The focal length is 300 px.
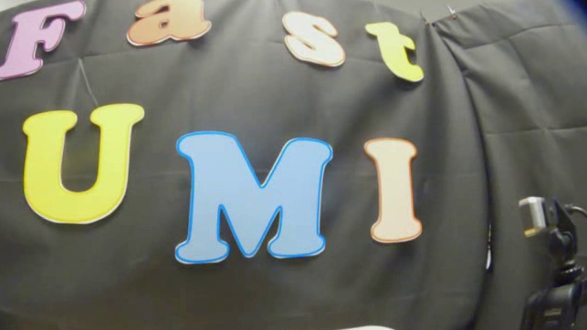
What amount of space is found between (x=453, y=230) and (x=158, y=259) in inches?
26.51

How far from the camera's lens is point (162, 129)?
51.2 cm

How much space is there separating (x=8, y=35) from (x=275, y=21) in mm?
711

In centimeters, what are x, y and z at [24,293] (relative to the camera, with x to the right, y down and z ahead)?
(-54.4, 29.2, 35.1)

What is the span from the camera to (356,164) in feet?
1.988

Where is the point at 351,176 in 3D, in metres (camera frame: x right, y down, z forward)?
(0.120, 0.023, 0.600)

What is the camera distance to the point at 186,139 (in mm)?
517

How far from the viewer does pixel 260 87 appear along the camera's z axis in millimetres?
584

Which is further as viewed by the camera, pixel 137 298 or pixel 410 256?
pixel 410 256

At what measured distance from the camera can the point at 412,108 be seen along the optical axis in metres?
0.642

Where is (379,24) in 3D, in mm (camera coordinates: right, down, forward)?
(263, -436, 692)

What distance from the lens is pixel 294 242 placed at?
543mm

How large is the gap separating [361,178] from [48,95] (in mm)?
699

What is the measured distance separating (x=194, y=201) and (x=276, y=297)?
27.1cm

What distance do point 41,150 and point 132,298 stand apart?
1.303 ft

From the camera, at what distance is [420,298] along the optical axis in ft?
1.940

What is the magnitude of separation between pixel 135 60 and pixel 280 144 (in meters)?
0.365

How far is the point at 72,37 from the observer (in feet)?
1.594

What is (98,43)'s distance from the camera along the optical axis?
50.1 centimetres

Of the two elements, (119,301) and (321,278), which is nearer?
(119,301)
